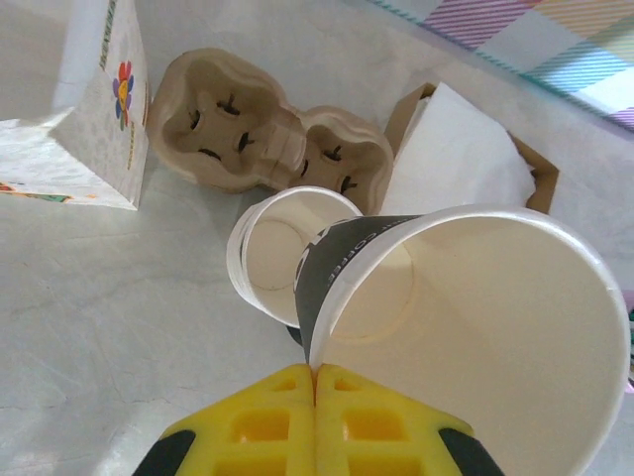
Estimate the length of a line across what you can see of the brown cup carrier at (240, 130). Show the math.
True size ≈ 21.3 cm
Edge pixels: (157, 93), (384, 194)
Size in pixels = sqrt((384 - 157)^2 + (194 - 93)^2) = 248 px
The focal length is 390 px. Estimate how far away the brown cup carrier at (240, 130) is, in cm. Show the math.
Distance = focal length * true size / size in pixels = 390 * 21.3 / 248 = 33.5 cm
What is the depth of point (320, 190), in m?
0.24
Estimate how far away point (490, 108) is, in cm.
52.2
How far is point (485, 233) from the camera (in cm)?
12.2
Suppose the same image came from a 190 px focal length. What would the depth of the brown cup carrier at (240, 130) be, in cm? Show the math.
Distance = focal length * true size / size in pixels = 190 * 21.3 / 248 = 16.3 cm
